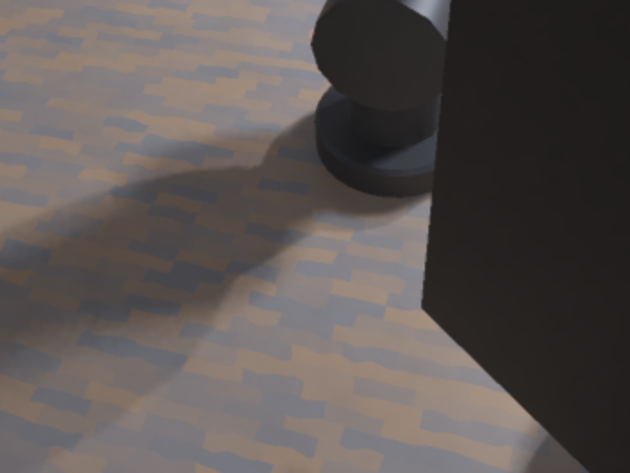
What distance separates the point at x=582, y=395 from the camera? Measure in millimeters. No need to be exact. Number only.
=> 446
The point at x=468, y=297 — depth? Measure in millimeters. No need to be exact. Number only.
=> 491
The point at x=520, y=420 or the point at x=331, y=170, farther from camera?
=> point at x=331, y=170
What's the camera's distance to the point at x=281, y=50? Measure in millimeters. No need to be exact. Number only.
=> 854
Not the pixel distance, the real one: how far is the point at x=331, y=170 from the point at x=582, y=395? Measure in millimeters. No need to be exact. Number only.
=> 346
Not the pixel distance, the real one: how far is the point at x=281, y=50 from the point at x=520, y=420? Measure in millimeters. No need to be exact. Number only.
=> 440
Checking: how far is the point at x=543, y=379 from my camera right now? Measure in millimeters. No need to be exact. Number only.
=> 470
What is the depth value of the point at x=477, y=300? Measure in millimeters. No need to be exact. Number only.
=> 485
